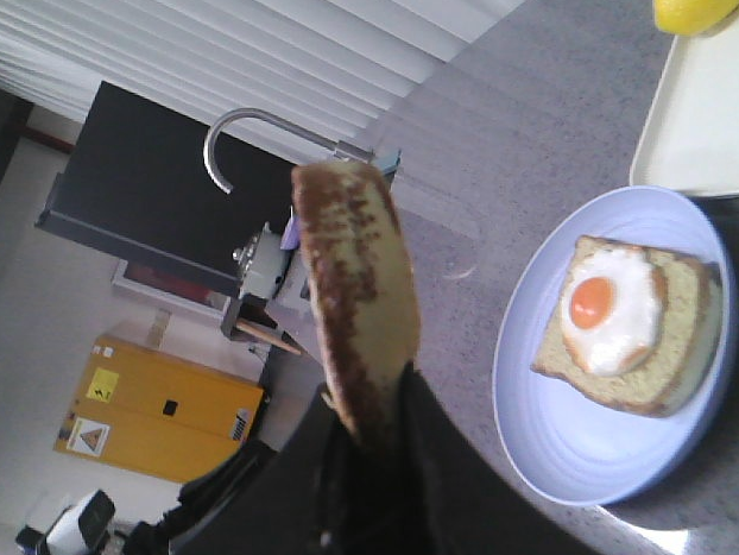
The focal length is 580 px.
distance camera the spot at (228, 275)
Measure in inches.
Around 82.4 in.
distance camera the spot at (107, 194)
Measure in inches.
Around 79.0 in.
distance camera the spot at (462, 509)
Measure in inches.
Around 2.9 in.
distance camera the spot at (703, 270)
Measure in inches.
Around 13.6 in.
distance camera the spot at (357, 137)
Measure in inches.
Around 64.3 in.
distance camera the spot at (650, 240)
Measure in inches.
Around 16.1 in.
